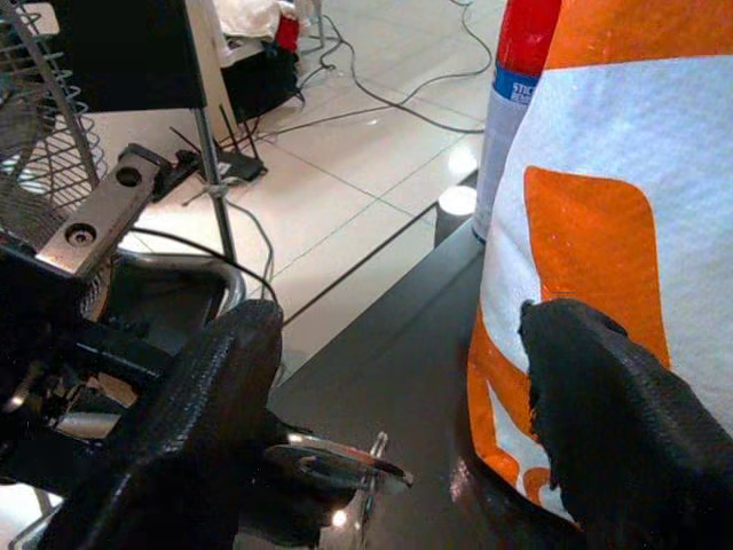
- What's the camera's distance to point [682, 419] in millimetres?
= 62
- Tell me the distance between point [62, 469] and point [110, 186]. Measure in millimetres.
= 67
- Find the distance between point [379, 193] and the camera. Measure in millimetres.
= 1273
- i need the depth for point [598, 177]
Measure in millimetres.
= 140
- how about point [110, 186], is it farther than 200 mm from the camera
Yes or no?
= No.
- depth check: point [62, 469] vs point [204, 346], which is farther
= point [62, 469]
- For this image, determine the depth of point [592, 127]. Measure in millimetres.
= 136
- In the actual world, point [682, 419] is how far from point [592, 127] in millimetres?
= 100
